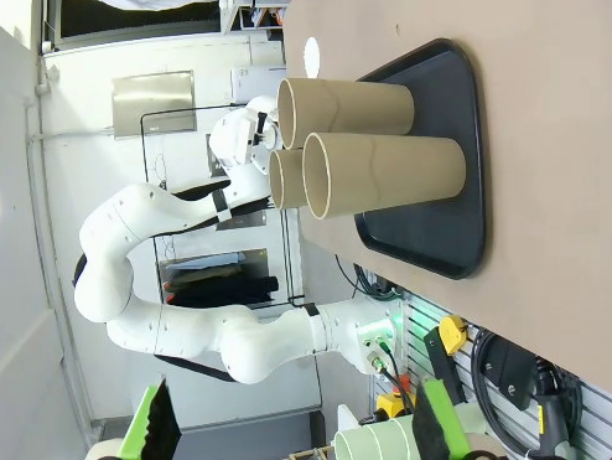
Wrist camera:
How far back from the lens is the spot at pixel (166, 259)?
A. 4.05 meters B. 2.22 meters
A

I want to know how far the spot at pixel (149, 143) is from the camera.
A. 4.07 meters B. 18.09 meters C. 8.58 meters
A

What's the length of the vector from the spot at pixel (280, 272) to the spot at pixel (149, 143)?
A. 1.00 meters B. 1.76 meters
B

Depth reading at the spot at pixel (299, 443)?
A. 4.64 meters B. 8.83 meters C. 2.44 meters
A

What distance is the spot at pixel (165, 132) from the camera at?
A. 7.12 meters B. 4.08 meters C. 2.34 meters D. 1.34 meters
B

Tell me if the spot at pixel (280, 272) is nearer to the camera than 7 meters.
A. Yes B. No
A

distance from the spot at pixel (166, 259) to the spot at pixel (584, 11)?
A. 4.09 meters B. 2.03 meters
A

